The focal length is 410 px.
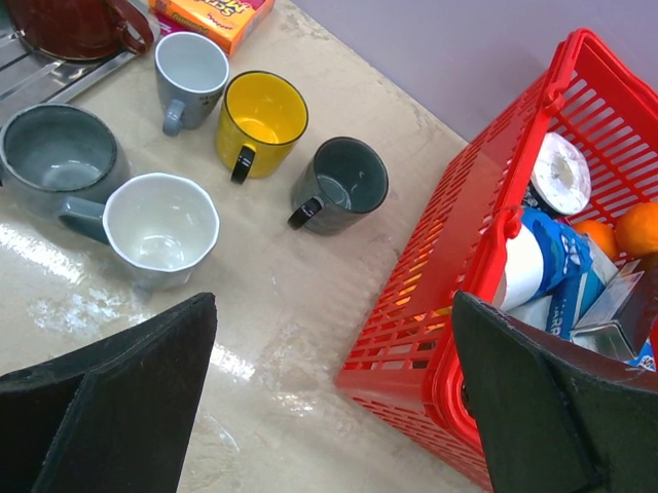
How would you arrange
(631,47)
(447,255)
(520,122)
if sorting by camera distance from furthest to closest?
1. (631,47)
2. (520,122)
3. (447,255)

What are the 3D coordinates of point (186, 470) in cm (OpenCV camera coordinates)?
(-13.8, 20.0, 36.7)

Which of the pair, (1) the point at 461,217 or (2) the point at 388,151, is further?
(2) the point at 388,151

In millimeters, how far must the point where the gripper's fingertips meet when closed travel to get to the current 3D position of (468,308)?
48

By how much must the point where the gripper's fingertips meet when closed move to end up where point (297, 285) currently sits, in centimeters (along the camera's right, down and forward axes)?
(-4.4, 1.9, 31.5)

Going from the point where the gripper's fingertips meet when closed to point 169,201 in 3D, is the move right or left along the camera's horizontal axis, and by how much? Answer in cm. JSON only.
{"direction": "left", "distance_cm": 14.0}

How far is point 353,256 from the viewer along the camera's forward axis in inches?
19.97

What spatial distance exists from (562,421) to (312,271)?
0.408 metres

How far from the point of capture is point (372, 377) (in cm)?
34.8

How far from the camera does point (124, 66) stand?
45.1cm

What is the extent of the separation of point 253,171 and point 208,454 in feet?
0.961

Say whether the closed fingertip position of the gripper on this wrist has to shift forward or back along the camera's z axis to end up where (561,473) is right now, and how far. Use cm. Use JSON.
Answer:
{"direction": "back", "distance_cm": 7.2}

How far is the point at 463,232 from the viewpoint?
373 millimetres

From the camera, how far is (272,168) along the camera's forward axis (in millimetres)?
468

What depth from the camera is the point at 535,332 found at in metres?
0.102

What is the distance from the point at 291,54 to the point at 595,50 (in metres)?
0.369

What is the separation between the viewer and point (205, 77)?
41.1cm

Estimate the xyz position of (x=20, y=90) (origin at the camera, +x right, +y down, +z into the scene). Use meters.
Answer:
(-0.315, -0.161, 0.397)

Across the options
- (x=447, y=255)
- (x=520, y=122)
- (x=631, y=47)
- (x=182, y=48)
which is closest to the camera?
(x=447, y=255)

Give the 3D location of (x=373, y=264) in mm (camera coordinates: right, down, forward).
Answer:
(46, 15, 516)

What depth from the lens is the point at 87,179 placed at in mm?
395

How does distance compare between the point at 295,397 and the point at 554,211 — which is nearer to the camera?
the point at 295,397

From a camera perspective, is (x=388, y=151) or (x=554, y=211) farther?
(x=388, y=151)

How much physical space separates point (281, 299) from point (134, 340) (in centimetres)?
35.7

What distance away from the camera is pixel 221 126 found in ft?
1.383

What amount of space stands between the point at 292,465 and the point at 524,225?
1.140ft

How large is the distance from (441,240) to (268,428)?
0.850 ft
